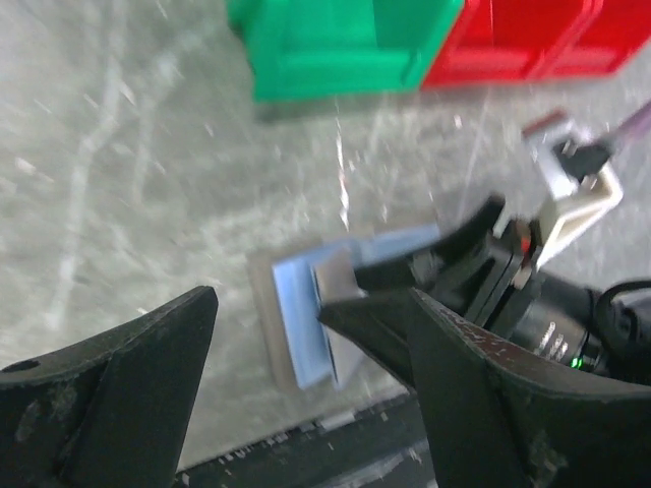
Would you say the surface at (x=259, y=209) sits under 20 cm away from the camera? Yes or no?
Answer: No.
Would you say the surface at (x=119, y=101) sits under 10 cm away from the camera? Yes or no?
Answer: No.
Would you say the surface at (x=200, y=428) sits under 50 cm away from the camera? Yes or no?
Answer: Yes.
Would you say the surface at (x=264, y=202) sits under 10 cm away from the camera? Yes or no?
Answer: No.
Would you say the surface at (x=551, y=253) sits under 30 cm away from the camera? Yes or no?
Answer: Yes.
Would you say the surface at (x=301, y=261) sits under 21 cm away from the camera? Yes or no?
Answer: No.
